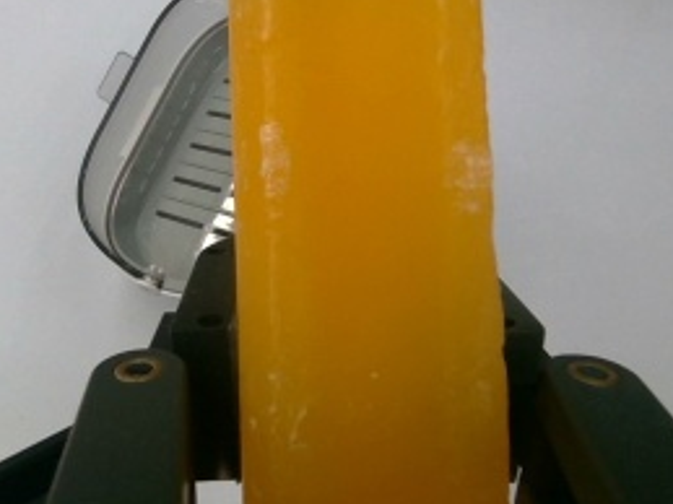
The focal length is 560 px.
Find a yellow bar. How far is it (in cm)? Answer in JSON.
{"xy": [370, 310], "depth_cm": 7.2}
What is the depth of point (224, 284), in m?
0.10
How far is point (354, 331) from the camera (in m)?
0.07
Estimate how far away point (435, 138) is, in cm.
7.4
